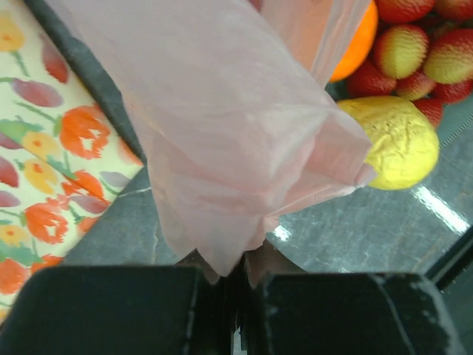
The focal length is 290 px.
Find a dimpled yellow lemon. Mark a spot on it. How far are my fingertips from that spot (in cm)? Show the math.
Where the fingertips would meet: pixel (237, 214), depth: about 14.9 cm
Dimpled yellow lemon: pixel (403, 155), depth: about 20.4 cm
Ahead = object depth - fingertip depth = 20.4 - 14.9 = 5.5 cm
Right of the fingertips: about 11.7 cm
Down from the fingertips: about -3.5 cm
Straight-line distance = sqrt(ahead^2 + right^2 + down^2) = sqrt(5.5^2 + 11.7^2 + (-3.5)^2) = 13.4 cm
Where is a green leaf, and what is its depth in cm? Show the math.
Pixel: (15, 129)
Opposite edges: (19, 143), (22, 121)
Apparent size = sqrt((22 - 19)^2 + (143 - 121)^2) = 22 px
Physical size: about 1.8 cm
Depth = focal length * physical size / apparent size = 290 * 1.8 / 22 = 23.7 cm
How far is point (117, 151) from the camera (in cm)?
25.5
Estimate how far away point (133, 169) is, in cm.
26.6
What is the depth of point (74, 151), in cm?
24.4
